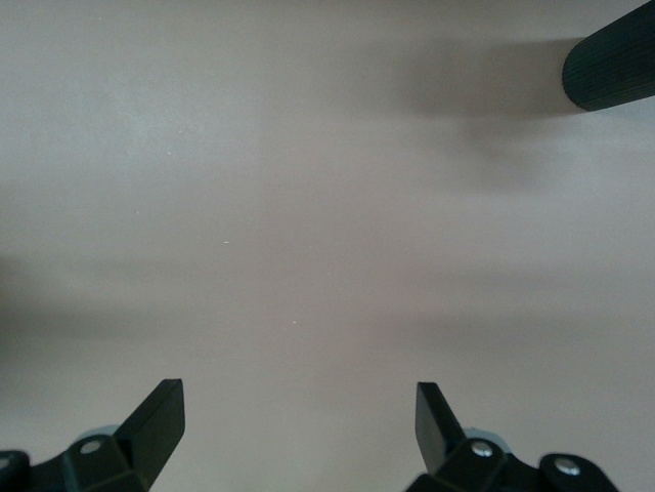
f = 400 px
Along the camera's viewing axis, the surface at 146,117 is 533 millimeters out.
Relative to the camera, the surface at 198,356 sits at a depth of 590 millimeters.
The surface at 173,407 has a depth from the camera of 142 millimeters.
